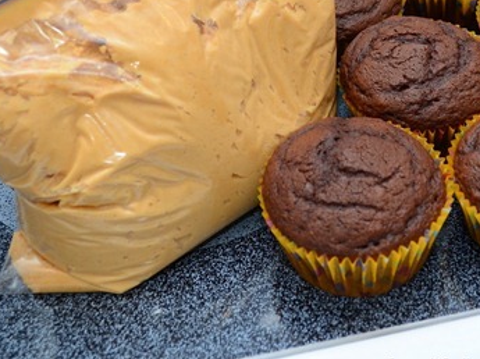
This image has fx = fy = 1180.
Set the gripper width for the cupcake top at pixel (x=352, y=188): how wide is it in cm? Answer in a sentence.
The true width of the cupcake top at pixel (x=352, y=188) is 6.4cm.
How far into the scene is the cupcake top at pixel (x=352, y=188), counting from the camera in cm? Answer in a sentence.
The distance between the camera and the cupcake top at pixel (x=352, y=188) comes out to 41.1cm.
